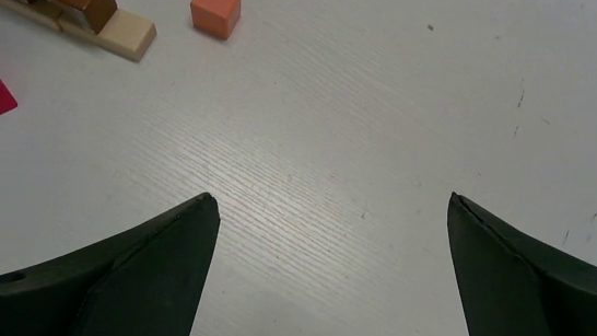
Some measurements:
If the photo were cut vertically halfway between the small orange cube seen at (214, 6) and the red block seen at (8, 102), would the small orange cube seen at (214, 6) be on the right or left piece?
Right

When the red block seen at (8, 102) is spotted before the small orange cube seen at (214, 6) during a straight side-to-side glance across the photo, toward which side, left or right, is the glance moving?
Right

